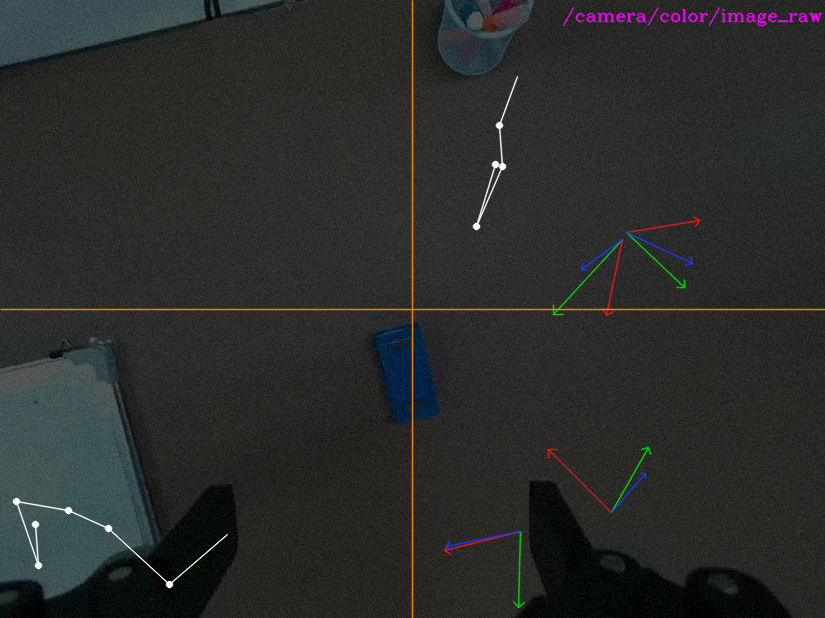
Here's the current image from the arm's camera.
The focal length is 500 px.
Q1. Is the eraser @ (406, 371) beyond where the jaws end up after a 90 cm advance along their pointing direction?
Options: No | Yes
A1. No

